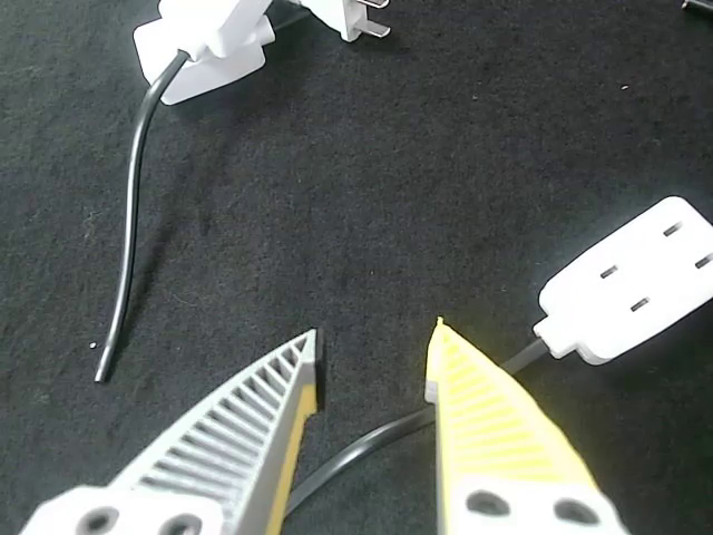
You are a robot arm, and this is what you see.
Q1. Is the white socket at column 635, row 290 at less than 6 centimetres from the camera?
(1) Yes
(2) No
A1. (2) No

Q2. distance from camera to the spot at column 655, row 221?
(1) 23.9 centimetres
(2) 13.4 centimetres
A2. (2) 13.4 centimetres

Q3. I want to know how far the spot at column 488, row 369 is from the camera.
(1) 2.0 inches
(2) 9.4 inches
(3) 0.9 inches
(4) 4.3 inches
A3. (4) 4.3 inches

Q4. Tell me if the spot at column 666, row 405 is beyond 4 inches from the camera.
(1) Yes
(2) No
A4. (1) Yes

